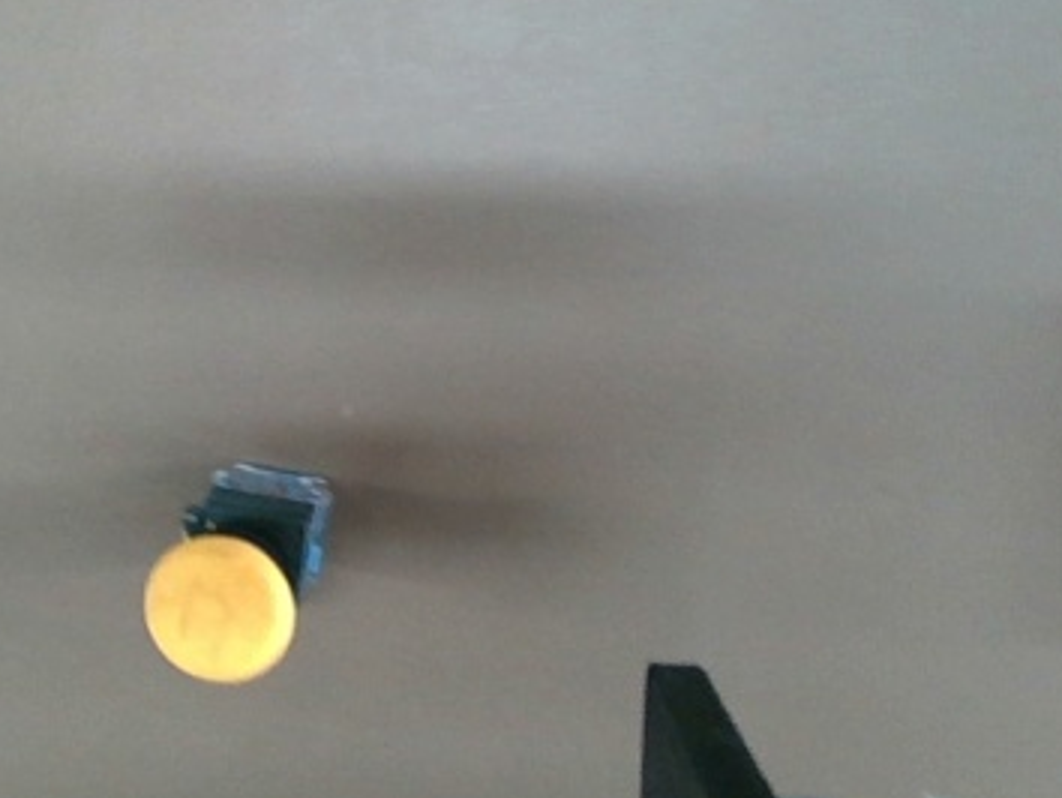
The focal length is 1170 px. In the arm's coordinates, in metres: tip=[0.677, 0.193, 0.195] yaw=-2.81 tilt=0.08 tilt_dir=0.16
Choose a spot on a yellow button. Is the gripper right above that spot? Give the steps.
Yellow button: at (226, 598)
Going straight down, the gripper lands at: (402, 397)
Offset right in the picture ≈ -0.040 m
Offset up in the picture ≈ -0.036 m
Picture right, in the arm's axes = (cos(yaw), sin(yaw)) = (cos(-2.81), sin(-2.81)) = (-0.946, -0.326)
Picture up, in the arm's axes = (-sin(yaw), cos(yaw)) = (0.326, -0.946)
Move = offset right × picture right + offset up × picture up = -0.040 × (-0.946, -0.326) + (-0.036) × (0.326, -0.946) = (0.026, 0.047) m
Target = tip + move = (0.677, 0.193) + (0.026, 0.047) = (0.703, 0.240) m
Distance to move = √(0.026² + 0.047²) = 0.054 m
Lined up (within 0.02 m)? 0.054 ≥ 0.02, so no
